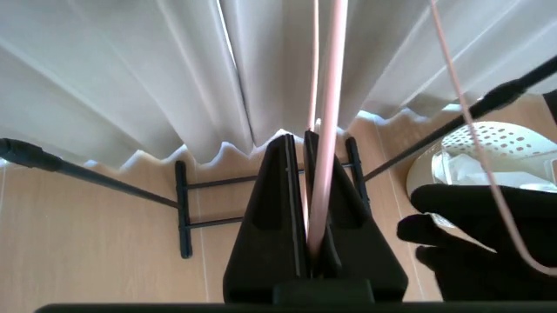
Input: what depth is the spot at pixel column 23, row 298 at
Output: approximately 43.3 in
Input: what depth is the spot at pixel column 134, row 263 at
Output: approximately 45.1 in
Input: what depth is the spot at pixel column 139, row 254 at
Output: approximately 45.5 in
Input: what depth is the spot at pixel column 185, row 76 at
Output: approximately 29.2 in
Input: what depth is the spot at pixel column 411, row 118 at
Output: approximately 52.6 in
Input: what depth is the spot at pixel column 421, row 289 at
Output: approximately 43.4 in
